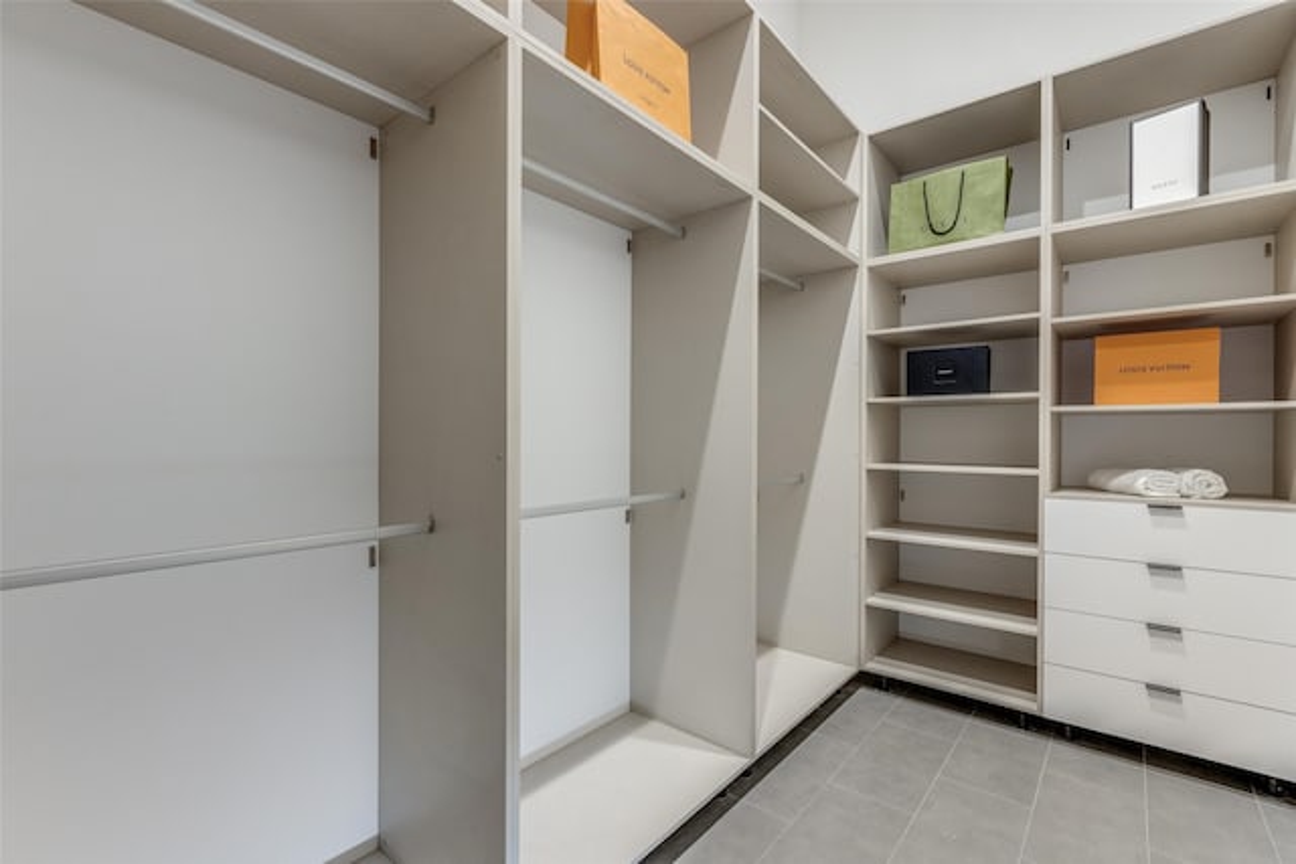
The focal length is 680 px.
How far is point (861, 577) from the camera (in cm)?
253.1
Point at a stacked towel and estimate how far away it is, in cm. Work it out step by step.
Location: (1159, 482)
Endpoints: (1090, 478), (1228, 486)
Size in pixels = √((1228 − 1090)² + (486 − 478)²) = 138 px
Real size ≈ 41.3 cm
Depth = focal length × real size ÷ size in pixels = 680 × 41.3 ÷ 138 = 203.5 cm
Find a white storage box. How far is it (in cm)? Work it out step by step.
Location: (1171, 154)
Endpoints: (1145, 205), (1199, 100)
Size in pixels = √((1199 − 1145)² + (205 − 100)²) = 118 px
Real size ≈ 35.2 cm
Depth = focal length × real size ÷ size in pixels = 680 × 35.2 ÷ 118 = 202.8 cm
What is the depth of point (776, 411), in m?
2.733
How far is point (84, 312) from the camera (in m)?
1.251
